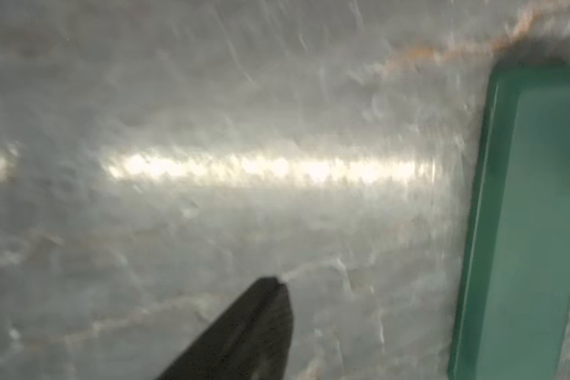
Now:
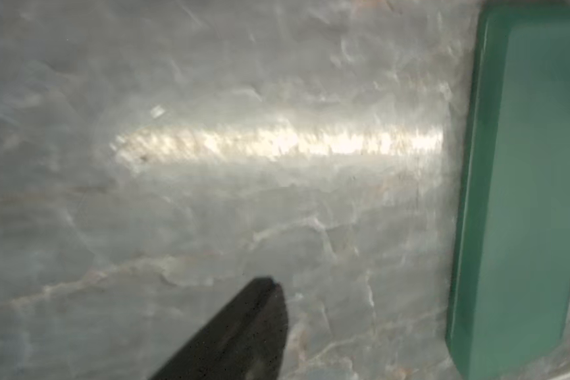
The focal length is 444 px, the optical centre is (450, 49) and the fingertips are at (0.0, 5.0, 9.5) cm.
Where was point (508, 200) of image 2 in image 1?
[512, 243]
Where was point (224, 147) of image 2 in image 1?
[264, 194]
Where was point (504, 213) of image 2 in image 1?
[508, 255]
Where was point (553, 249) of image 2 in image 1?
[550, 286]
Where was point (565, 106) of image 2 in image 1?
[563, 156]
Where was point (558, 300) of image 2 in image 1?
[553, 334]
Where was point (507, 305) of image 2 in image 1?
[506, 341]
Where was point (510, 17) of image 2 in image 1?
[519, 80]
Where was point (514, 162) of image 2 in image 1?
[518, 206]
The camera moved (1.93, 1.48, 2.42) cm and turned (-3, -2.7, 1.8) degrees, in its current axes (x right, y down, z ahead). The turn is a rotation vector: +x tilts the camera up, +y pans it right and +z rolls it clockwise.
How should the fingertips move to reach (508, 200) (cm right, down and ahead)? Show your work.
Same point in image 1: (512, 243)
Lens distortion: small
With the camera's turn undone = (512, 243) rotated by (3, 2.7, -1.8) degrees = (538, 215)
Shift in x = 538 - 508 = 30 px
Pixels from centre = 538 - 450 = 88 px
Depth = (focal length * move right - pixels from centre * move ahead) / shift = (444 * 1.93 - 88 * 2.42) / 30 = (856.92 - 212.96) / 30 = 643.96 / 30 = 21.5 cm
Right of the camera: about 2.8 cm
Down from the camera: about 6.8 cm
Offset = (right, down, depth) - fingertips = (2.8, 6.8, 21.5) - (0.0, 5.0, 9.5) = (2.8, 1.8, 12.0) cm
Between the fingers? no
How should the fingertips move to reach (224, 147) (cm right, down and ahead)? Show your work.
Same point in image 1: (264, 194)
Lens distortion: small
With the camera's turn undone = (264, 194) rotated by (3, 2.7, -1.8) degrees = (295, 172)
Shift in x = 295 - 224 = 71 px
Pixels from centre = 295 - 450 = -155 px
Depth = (focal length * move right - pixels from centre * move ahead) / shift = (444 * 1.93 - (-155) * 2.42) / 71 = (856.92 - (-375.1)) / 71 = 1232.02 / 71 = 17.4 cm
Right of the camera: about -8.9 cm
Down from the camera: about 3.6 cm
Offset = (right, down, depth) - fingertips = (-8.9, 3.6, 17.4) - (0.0, 5.0, 9.5) = (-8.9, -1.4, 7.9) cm
Between the fingers? no
